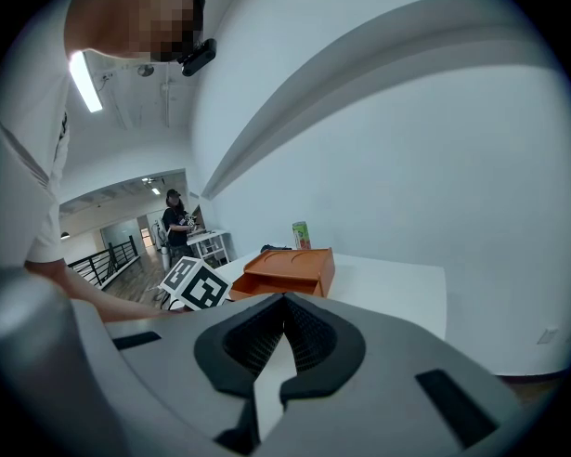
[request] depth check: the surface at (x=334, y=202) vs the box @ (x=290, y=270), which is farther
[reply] the surface at (x=334, y=202)
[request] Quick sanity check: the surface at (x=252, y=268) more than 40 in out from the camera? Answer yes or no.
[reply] no
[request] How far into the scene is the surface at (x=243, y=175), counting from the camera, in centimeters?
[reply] 118.1 cm
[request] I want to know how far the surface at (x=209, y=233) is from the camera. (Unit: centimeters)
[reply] 211.2 cm
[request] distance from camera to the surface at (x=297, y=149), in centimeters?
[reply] 66.5 cm
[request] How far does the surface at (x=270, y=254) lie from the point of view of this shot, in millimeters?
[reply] 510 mm
